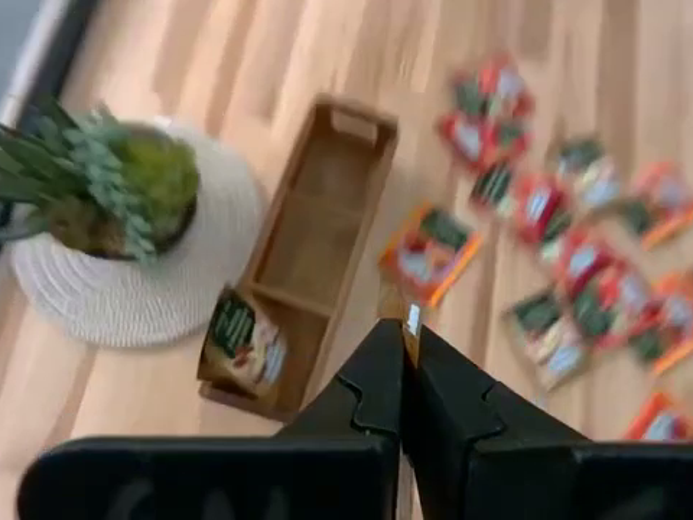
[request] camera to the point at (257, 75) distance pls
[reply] About 44.3cm
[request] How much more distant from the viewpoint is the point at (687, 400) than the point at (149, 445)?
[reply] About 35.8cm
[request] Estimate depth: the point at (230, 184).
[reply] About 40.5cm
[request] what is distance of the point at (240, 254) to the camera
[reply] About 39.0cm
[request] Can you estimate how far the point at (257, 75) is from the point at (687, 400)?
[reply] About 48.6cm
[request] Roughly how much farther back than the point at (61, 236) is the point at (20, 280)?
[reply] About 7.4cm
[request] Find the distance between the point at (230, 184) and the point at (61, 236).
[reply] About 14.3cm
